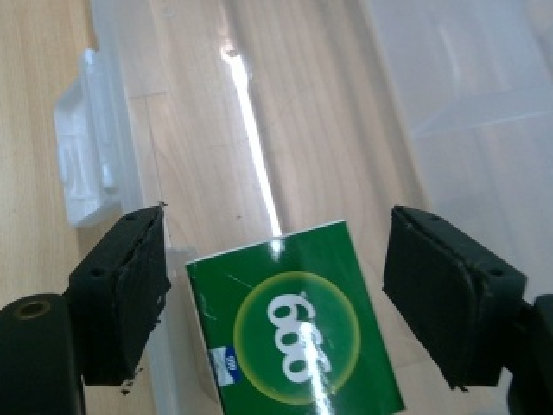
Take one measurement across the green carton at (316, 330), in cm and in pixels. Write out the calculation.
Real size ≈ 7.3 cm
Opposite edges: (212, 358), (373, 315)
Apparent size = √((373 - 212)² + (358 - 315)²) = 167 px
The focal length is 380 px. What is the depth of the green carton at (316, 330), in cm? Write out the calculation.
Depth = focal length × real size / apparent size = 380 × 7.3 / 167 = 16.6 cm
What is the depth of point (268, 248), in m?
0.166
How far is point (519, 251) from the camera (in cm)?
26.0
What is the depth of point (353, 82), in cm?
27.6
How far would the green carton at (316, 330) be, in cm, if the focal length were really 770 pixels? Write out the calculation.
Depth = focal length × real size / apparent size = 770 × 7.3 / 167 = 33.7 cm
